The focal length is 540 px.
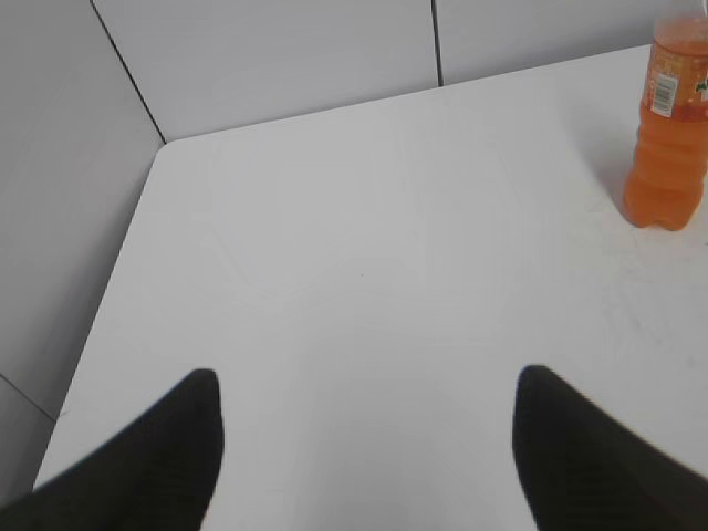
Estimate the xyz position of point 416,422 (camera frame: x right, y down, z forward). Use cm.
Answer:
(4.2, 11.6, 36.3)

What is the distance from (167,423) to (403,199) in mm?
465

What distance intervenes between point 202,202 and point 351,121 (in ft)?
0.701

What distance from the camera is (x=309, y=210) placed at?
1.839ft

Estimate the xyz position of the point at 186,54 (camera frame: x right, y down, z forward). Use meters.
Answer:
(-0.201, -0.232, 0.658)

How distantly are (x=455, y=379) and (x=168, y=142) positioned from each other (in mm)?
532

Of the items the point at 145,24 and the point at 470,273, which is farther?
the point at 145,24

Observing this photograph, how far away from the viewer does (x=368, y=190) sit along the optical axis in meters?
0.567

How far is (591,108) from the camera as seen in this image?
0.595m

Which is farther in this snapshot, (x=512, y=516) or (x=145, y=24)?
(x=145, y=24)

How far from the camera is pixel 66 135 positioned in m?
0.558

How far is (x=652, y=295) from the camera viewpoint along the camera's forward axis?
15.85 inches

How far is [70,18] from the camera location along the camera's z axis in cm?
58.1

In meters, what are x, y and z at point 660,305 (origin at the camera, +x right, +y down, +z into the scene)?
(0.221, 0.042, 0.395)

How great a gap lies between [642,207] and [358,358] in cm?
25.7

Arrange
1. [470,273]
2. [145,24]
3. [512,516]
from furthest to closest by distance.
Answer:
1. [145,24]
2. [470,273]
3. [512,516]

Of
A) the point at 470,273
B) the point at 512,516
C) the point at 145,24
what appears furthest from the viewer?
the point at 145,24

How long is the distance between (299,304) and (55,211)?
0.265 m

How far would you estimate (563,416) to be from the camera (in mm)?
92

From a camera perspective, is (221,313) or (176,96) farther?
(176,96)

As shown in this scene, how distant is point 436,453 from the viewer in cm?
34.5

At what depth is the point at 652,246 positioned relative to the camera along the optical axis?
438 millimetres

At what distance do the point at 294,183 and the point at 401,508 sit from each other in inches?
14.65
